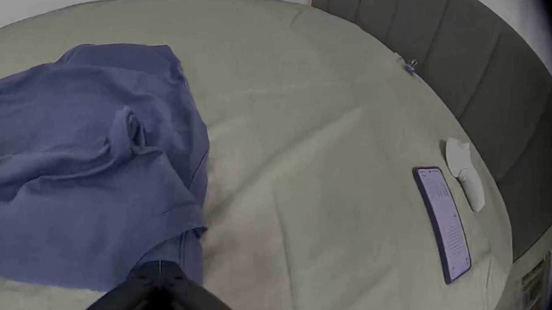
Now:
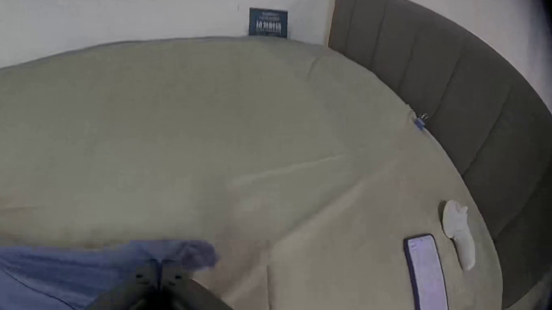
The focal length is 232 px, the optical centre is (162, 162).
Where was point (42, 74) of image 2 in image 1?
[15, 33]
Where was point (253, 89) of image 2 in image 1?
[235, 29]
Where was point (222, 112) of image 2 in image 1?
[204, 45]
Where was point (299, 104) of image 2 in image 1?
[284, 41]
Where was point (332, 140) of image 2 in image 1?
[322, 71]
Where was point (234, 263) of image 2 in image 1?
[230, 179]
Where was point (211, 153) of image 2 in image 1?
[193, 75]
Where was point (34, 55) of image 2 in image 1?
[8, 21]
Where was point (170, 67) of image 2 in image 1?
[148, 15]
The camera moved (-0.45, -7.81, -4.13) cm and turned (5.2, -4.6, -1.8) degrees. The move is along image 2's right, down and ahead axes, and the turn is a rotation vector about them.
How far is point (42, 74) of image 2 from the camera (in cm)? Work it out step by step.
Same point in image 1: (15, 33)
Lens distortion: too large to triangulate
Estimated depth: about 74.1 cm
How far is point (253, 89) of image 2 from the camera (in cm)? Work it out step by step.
Same point in image 1: (235, 29)
Lens distortion: too large to triangulate
Estimated depth: about 49.1 cm
